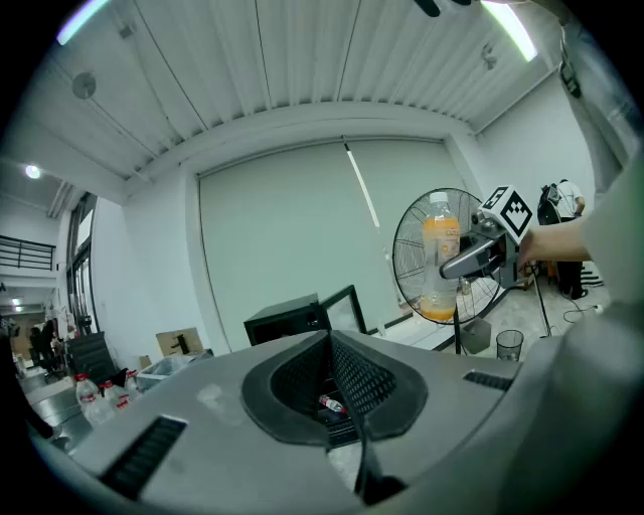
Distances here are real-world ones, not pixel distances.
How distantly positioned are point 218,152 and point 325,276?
5.461 feet

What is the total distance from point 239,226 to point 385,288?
58.28 inches

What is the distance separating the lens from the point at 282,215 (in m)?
1.331

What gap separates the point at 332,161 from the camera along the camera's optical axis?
143.0cm

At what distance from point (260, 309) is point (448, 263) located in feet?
4.489

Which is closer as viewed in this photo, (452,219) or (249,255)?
(452,219)

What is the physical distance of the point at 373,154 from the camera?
58.58 inches

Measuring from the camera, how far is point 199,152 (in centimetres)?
109.5

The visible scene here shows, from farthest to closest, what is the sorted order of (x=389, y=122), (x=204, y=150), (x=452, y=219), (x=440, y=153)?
(x=440, y=153) → (x=389, y=122) → (x=204, y=150) → (x=452, y=219)

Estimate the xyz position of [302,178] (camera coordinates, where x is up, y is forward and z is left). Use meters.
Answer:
(0.778, 1.382, 0.218)

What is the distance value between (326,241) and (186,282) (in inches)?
49.82

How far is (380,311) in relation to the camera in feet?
4.379

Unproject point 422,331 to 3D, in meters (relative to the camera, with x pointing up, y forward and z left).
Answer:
(-0.658, 1.136, -0.865)

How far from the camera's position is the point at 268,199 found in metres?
1.333

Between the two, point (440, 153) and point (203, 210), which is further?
point (440, 153)

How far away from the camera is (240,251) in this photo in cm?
127.1

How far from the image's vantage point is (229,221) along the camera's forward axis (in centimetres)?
128.4
